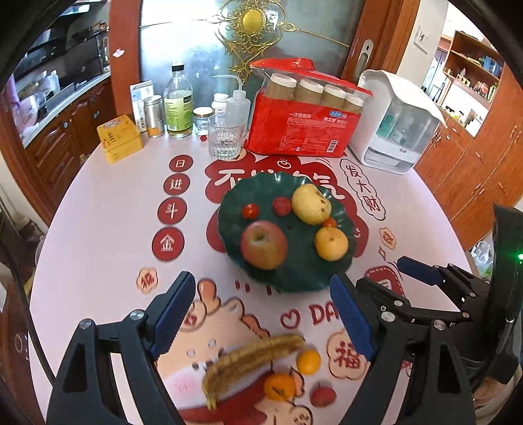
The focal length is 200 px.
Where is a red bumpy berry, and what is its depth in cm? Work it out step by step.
Position in the image: (282, 206)
Edges: (280, 196), (282, 216)
Apparent size = sqrt((282 - 280)^2 + (216 - 196)^2) = 20 px
True size ≈ 3.5 cm
Distance = focal length * true size / apparent size = 200 * 3.5 / 20 = 35.0 cm
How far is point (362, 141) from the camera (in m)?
0.49
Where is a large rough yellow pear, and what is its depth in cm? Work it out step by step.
Position in the image: (311, 203)
Edges: (295, 189), (324, 221)
Apparent size = sqrt((324 - 295)^2 + (221 - 189)^2) = 43 px
True size ≈ 7.1 cm
Distance = focal length * true size / apparent size = 200 * 7.1 / 43 = 33.0 cm
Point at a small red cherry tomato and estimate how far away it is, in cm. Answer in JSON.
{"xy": [250, 211], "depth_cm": 32.9}
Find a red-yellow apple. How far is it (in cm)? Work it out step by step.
Position in the image: (264, 244)
Edges: (243, 231), (284, 259)
Apparent size = sqrt((284 - 243)^2 + (259 - 231)^2) = 50 px
True size ≈ 6.7 cm
Distance = focal length * true size / apparent size = 200 * 6.7 / 50 = 26.8 cm
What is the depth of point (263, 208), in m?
0.36
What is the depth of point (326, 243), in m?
0.29
